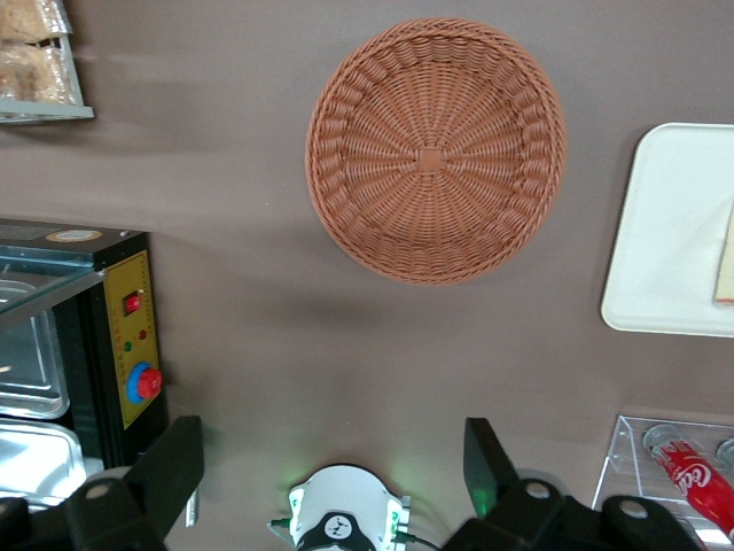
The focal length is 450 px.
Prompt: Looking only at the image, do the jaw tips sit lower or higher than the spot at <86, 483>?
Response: higher

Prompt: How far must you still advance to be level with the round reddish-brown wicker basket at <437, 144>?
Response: roughly 407 mm

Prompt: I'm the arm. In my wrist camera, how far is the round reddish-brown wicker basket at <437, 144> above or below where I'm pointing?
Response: up by 154 mm

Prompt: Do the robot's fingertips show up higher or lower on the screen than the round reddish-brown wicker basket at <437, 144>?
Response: lower

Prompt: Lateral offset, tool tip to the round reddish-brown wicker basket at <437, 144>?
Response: right by 96 mm

